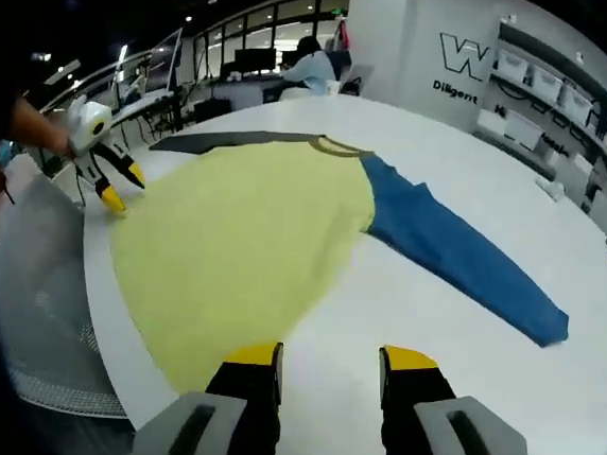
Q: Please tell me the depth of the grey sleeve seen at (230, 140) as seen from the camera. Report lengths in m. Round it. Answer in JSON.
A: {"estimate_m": 0.5}
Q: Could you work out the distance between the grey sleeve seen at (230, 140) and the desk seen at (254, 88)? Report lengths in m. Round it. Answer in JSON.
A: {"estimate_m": 1.9}
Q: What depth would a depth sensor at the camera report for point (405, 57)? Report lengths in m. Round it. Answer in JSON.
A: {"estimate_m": 1.8}
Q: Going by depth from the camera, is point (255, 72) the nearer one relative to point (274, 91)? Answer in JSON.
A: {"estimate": false}
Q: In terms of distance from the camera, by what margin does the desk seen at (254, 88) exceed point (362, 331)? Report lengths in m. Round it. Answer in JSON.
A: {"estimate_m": 1.8}
